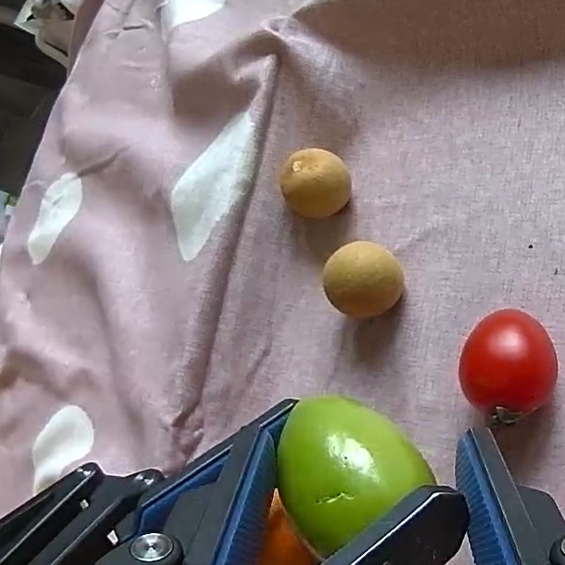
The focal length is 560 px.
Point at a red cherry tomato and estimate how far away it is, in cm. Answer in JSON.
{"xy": [507, 358], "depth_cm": 14.1}
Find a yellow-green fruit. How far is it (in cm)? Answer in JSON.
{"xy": [360, 272], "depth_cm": 17.9}
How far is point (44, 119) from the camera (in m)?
1.502
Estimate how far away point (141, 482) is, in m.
0.130
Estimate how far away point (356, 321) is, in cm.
19.8
